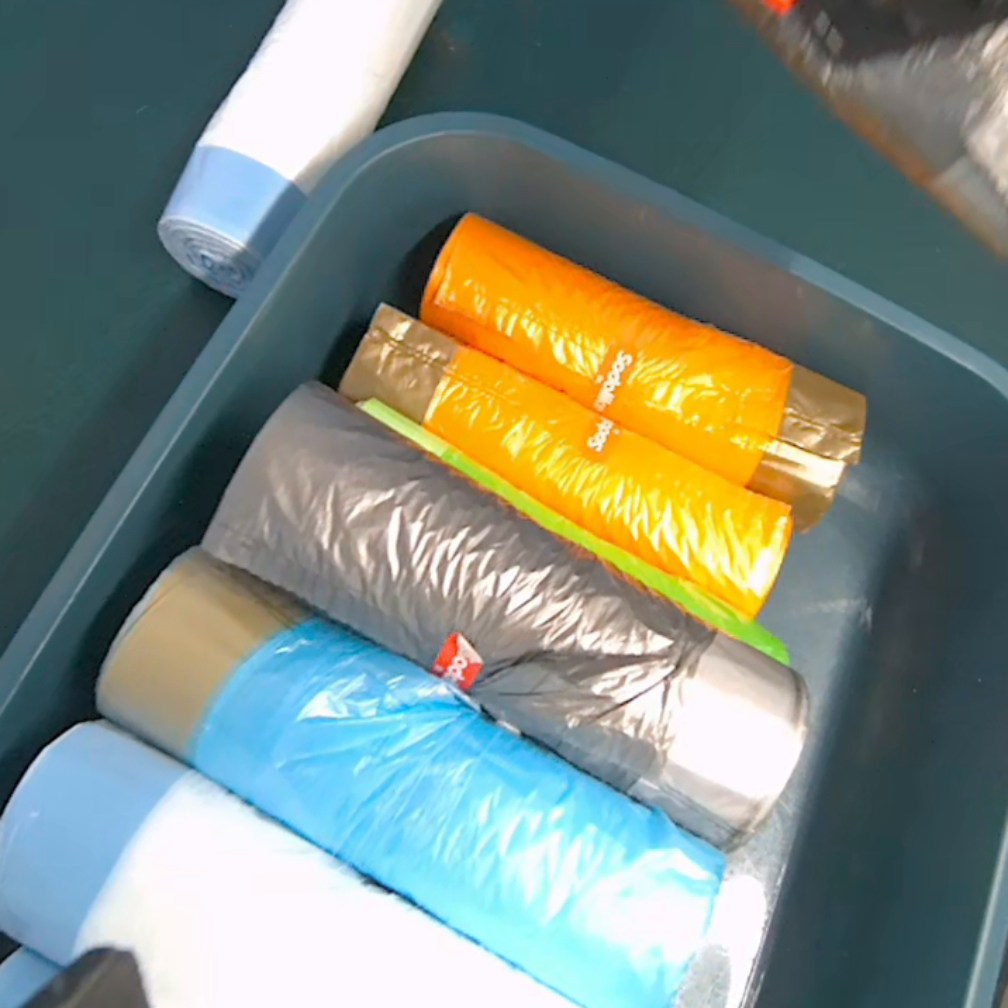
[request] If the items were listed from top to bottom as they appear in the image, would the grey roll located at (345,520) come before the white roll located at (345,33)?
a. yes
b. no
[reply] b
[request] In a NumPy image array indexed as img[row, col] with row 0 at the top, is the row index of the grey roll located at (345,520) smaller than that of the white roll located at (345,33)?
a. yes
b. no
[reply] b
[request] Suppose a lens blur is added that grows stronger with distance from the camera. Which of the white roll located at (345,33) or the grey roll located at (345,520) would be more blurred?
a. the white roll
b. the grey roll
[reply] a
